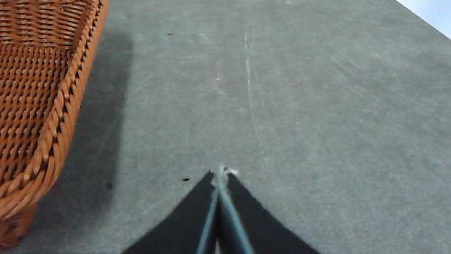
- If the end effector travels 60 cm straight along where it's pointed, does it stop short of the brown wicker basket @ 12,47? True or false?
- false
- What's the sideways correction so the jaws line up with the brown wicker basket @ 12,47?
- 20.1 cm left
